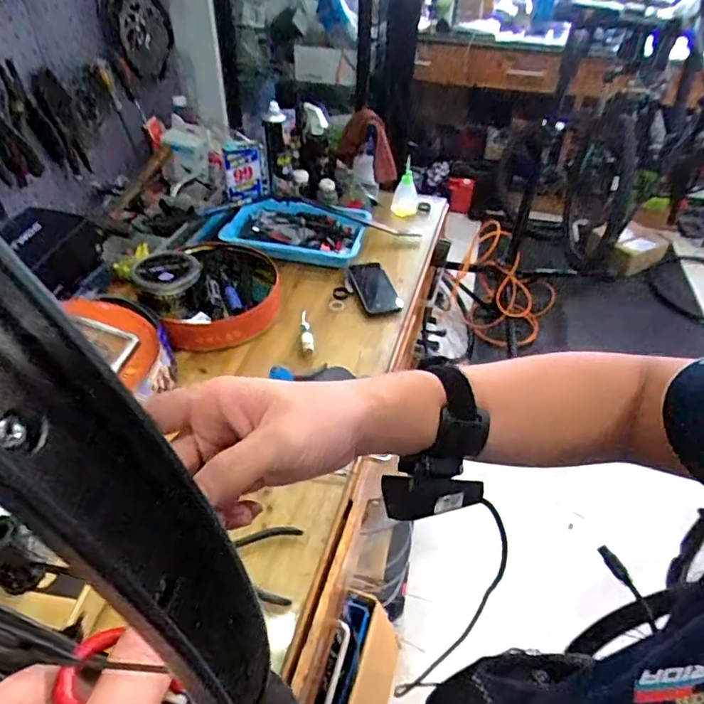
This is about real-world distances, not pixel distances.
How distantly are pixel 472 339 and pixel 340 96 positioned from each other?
3.762 feet

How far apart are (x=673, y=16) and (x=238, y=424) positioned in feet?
8.943

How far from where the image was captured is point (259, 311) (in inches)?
42.41

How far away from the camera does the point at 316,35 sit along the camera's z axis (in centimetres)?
127.3

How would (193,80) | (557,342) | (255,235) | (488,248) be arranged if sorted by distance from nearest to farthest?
(255,235)
(193,80)
(488,248)
(557,342)

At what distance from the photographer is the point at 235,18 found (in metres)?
1.297

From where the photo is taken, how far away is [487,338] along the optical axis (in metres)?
2.273

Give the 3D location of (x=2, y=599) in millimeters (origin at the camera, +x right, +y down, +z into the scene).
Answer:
(-395, 280, 612)

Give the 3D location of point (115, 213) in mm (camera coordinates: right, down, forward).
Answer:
(-550, -322, 1257)

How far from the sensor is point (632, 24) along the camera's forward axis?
90.44 inches

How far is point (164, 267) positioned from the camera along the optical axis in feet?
3.339

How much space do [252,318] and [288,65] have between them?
0.693 metres

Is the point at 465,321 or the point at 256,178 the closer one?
the point at 256,178

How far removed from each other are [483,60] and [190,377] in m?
2.138

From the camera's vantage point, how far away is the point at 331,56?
4.297ft

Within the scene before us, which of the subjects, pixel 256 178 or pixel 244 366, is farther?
pixel 256 178

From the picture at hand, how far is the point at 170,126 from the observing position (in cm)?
132.2

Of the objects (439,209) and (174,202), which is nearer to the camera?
(174,202)

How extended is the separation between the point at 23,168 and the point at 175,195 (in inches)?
13.61

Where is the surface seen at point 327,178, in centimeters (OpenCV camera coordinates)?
(-6.3, -44.5, 138.5)

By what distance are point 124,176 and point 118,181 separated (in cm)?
1.9

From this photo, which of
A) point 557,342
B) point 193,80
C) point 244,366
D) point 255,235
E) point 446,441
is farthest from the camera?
point 557,342

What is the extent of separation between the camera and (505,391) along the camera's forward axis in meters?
0.395
